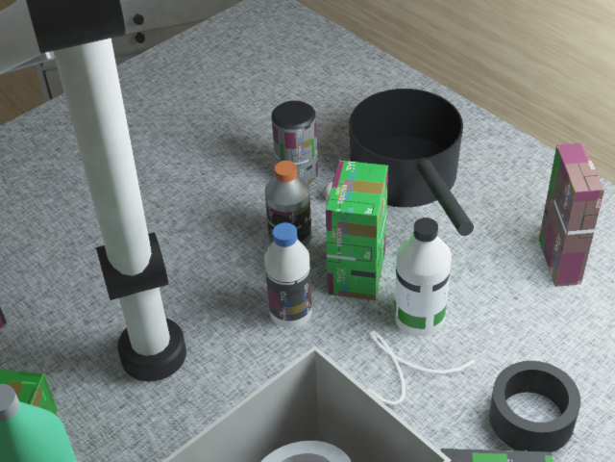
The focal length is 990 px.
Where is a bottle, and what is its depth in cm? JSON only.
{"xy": [288, 278], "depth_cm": 125.5}
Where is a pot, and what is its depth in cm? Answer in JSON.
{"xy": [412, 138], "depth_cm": 158.5}
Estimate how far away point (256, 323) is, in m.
1.334
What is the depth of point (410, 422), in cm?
121.6
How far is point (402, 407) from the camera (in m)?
1.231
